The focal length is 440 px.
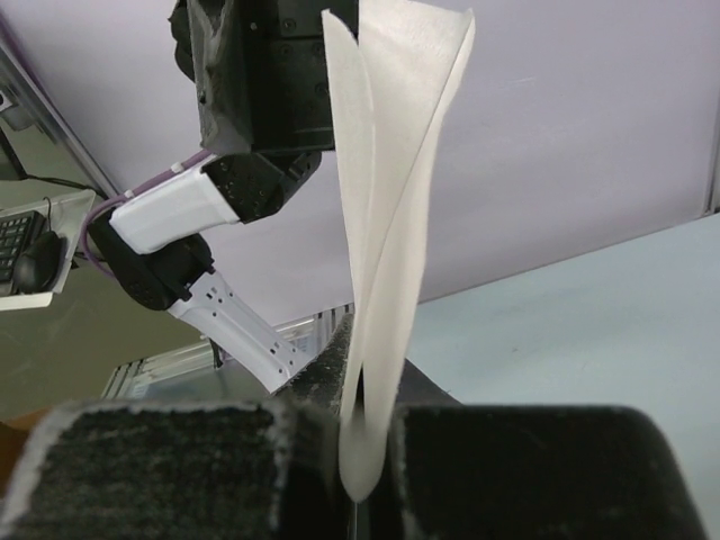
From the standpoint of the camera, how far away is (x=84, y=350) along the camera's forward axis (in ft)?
6.199

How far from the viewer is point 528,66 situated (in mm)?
663

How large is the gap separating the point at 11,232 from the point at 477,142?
777 mm

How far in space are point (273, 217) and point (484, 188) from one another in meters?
0.376

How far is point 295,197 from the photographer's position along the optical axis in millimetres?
763

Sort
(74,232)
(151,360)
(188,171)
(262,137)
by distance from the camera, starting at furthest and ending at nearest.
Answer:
(151,360) → (74,232) → (188,171) → (262,137)

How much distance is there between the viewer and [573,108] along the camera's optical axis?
70.7 cm

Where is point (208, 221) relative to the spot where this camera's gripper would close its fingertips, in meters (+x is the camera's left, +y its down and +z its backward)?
(0.136, -0.062, -0.235)

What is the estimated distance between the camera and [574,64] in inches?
26.25

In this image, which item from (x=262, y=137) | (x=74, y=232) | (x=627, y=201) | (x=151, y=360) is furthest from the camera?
(x=151, y=360)

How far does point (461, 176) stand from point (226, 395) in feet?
1.945

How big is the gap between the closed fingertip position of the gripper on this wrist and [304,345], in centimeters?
73.9

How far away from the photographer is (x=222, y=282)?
21.03 inches

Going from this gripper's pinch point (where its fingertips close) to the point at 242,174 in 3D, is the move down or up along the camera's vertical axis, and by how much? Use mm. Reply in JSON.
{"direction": "up", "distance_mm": 91}

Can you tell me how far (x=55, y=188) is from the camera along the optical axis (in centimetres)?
71.7

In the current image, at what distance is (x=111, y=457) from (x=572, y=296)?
2.657ft

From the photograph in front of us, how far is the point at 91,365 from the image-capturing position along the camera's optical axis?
194.1 centimetres

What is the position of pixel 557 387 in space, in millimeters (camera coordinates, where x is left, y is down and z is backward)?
(-277, 165, -629)

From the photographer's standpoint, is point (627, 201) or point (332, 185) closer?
point (332, 185)

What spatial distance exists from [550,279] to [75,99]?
0.820m

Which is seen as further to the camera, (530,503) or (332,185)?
(332,185)

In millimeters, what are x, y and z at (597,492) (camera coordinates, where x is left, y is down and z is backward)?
(-16, 15, -30)

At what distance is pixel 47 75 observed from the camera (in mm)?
613

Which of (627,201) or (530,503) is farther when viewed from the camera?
(627,201)

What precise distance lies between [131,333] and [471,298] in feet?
5.221

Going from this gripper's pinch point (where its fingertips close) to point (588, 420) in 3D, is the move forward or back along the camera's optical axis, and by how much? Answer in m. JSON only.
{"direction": "back", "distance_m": 0.116}

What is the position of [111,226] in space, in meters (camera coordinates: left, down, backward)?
(0.257, -0.047, -0.444)
